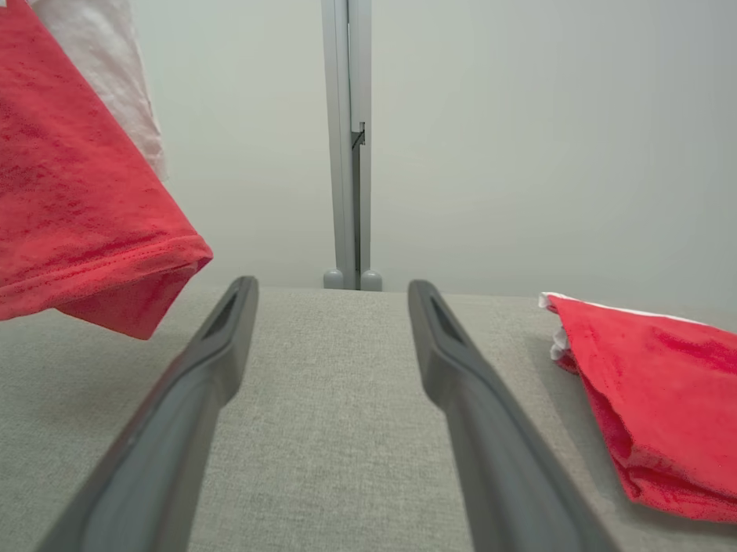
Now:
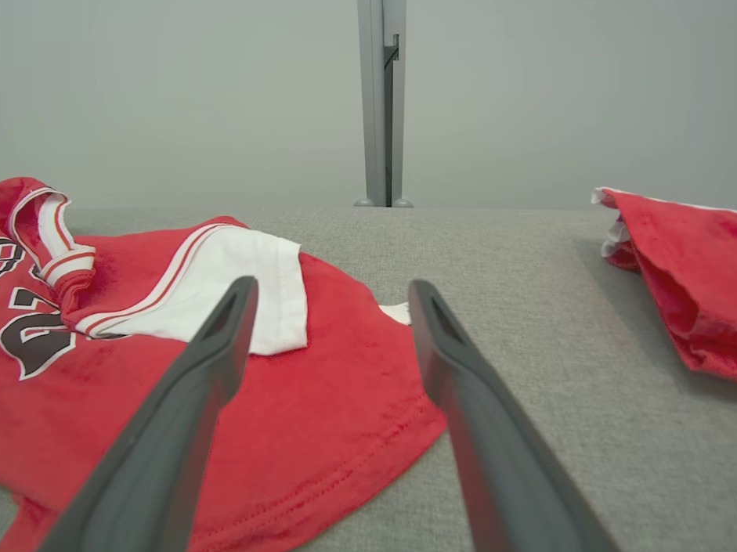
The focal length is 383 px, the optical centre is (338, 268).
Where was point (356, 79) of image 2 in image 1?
[325, 159]
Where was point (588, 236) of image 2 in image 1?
[540, 333]
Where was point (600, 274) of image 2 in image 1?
[549, 379]
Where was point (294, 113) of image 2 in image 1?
[265, 187]
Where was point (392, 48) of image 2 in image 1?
[359, 133]
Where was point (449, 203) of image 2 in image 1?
[415, 275]
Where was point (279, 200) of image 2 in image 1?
[250, 268]
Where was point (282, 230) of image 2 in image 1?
hidden
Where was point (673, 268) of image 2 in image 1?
[612, 389]
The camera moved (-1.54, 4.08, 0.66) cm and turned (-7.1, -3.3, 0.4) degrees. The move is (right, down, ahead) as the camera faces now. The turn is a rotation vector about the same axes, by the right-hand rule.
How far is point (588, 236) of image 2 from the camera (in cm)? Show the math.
Same point in image 1: (540, 333)
Lens distortion: small
Without the rotation = (540, 333) rotated by (7.1, 3.3, -0.4) degrees = (566, 285)
Disparity in y = 285 - 236 = 49 px
Pixels from centre = 285 - 268 = 17 px
Depth = (focal length * move down - pixels from centre * move ahead) / disparity = (383 * 4.08 - 17 * 0.66) / 49 = (1562.64 - 11.22) / 49 = 1551.42 / 49 = 31.7 cm
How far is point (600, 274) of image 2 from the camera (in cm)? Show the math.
Same point in image 1: (549, 379)
Lens distortion: small
Without the rotation = (549, 379) rotated by (7.1, 3.3, -0.4) degrees = (573, 330)
Disparity in y = 330 - 274 = 56 px
Pixels from centre = 330 - 268 = 62 px
Depth = (focal length * move down - pixels from centre * move ahead) / disparity = (383 * 4.08 - 62 * 0.66) / 56 = (1562.64 - 40.92) / 56 = 1521.72 / 56 = 27.2 cm
